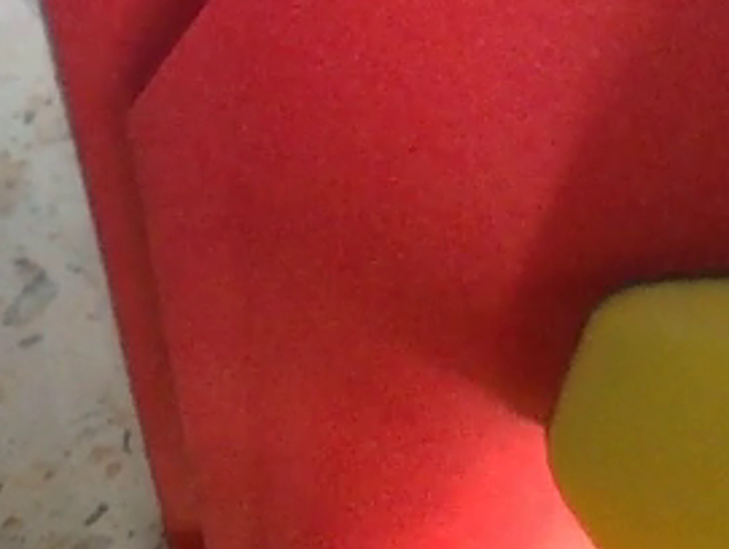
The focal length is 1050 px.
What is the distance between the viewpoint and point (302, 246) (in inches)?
3.33

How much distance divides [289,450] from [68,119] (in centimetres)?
3.6

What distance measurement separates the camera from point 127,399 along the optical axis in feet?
0.268

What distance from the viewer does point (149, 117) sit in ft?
0.240

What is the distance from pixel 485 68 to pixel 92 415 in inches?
1.67

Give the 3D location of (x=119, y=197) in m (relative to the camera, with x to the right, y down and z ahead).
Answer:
(-0.018, -0.006, 0.074)

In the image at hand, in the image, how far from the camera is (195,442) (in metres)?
0.085

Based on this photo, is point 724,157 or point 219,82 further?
point 724,157

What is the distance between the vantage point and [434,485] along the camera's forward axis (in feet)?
0.340

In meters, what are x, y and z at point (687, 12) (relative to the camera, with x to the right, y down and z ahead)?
(0.028, -0.023, 0.100)

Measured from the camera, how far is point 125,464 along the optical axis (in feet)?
0.275

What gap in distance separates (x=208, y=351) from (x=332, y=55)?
0.082 feet

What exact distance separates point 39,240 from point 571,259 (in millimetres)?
52

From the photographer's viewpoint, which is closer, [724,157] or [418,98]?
[418,98]

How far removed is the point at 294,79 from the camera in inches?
3.12

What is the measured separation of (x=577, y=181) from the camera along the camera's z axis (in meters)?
0.099

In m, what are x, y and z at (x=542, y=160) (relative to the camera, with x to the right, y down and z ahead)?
(0.015, -0.010, 0.096)

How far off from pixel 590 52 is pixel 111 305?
0.047 meters

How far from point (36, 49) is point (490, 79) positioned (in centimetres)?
3.9

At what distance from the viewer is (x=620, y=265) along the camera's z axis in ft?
0.351
